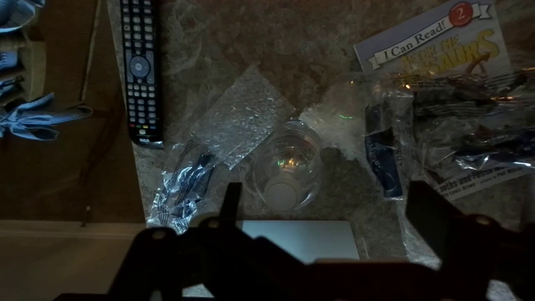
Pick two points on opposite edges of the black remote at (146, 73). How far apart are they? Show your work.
True span ≈ 4.6 cm
Endpoints: (125, 74), (159, 73)
Apparent span = √((159 − 125)² + (74 − 73)²) = 34 px
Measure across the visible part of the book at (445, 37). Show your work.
True span ≈ 15.4 cm
Endpoints: (364, 39), (503, 37)
Apparent span = √((503 − 364)² + (39 − 37)²) = 139 px
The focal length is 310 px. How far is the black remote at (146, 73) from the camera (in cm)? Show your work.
Distance from the camera = focal length × true span ÷ apparent span = 310 × 4.6 ÷ 34 = 41.9 cm
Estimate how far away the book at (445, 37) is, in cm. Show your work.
Distance from the camera = focal length × true span ÷ apparent span = 310 × 15.4 ÷ 139 = 34.3 cm
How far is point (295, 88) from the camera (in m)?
0.402
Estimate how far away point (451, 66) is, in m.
0.366
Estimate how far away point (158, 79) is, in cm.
40.5
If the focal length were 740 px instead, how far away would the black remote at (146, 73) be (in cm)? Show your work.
Distance from the camera = focal length × true span ÷ apparent span = 740 × 4.6 ÷ 34 = 100.1 cm
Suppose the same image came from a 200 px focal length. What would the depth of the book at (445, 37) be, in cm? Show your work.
Distance from the camera = focal length × true span ÷ apparent span = 200 × 15.4 ÷ 139 = 22.2 cm
